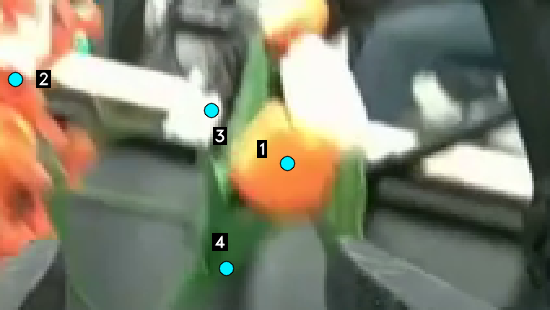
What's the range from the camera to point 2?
about 245 mm

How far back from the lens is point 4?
about 321 mm

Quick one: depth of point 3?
about 864 mm

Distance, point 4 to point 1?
about 98 mm

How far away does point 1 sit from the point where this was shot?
about 241 mm

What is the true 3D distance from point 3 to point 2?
about 619 mm

